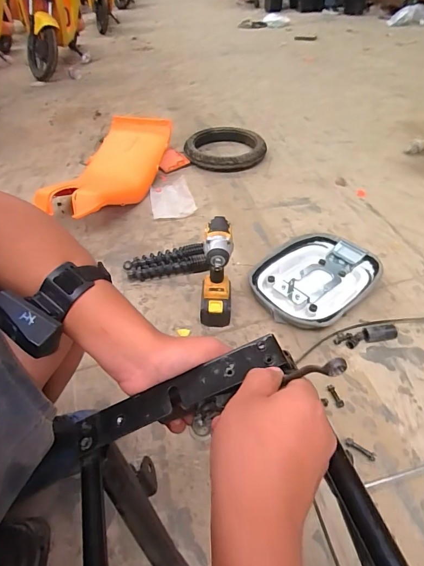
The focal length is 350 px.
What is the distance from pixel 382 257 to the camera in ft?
3.726

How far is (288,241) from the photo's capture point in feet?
3.631

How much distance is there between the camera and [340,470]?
0.264 meters

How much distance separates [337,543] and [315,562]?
51 mm

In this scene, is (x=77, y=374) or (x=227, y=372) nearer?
(x=227, y=372)

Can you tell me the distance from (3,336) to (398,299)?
969mm

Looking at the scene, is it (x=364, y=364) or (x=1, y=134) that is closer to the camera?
(x=364, y=364)

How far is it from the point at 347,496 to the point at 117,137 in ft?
5.063

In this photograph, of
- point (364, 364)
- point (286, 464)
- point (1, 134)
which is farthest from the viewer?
point (1, 134)

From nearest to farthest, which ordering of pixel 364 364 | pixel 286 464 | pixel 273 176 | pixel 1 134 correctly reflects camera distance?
pixel 286 464
pixel 364 364
pixel 273 176
pixel 1 134

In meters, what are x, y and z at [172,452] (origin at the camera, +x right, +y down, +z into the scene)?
(-0.080, 0.335, 0.700)

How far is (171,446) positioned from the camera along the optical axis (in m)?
0.708

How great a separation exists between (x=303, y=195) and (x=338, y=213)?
171 millimetres

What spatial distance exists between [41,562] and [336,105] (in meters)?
2.318

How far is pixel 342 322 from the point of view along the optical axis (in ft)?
3.038

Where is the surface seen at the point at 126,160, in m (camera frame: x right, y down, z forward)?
(-0.360, -0.514, 1.454)

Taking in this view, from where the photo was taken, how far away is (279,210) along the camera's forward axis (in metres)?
1.330

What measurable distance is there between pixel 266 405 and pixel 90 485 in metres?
0.190

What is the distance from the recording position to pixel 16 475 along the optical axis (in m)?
0.432

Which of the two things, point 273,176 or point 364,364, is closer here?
point 364,364

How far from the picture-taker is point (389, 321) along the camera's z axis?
931 millimetres

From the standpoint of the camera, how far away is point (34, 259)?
33.3 cm

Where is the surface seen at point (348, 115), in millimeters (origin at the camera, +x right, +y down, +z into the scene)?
(740, -913, 1960)
